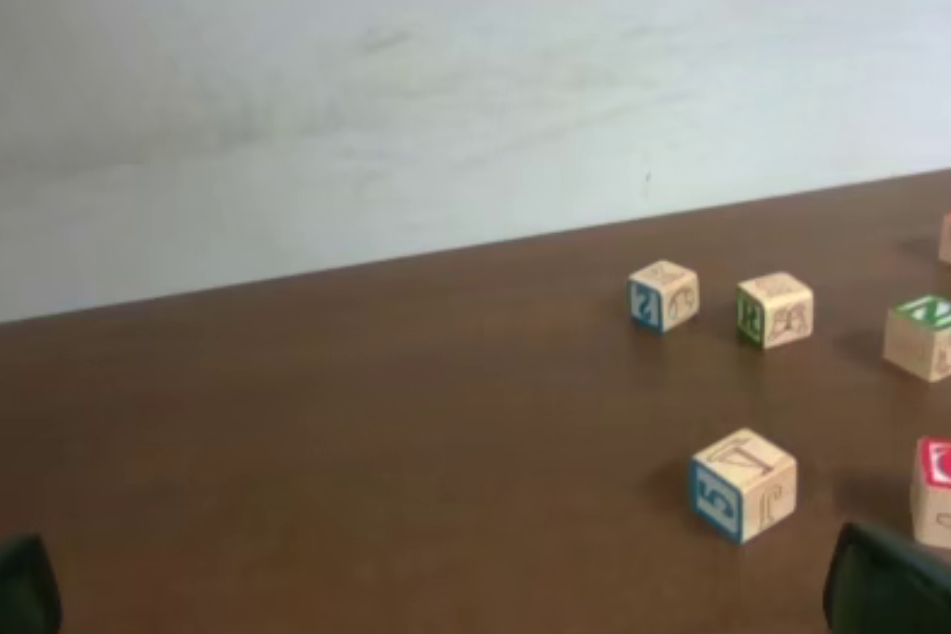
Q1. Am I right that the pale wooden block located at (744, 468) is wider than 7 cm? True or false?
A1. false

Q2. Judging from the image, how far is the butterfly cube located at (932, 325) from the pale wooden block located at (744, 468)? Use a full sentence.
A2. The estimated distance from the pale wooden block located at (744, 468) to the butterfly cube located at (932, 325) is 15 cm.

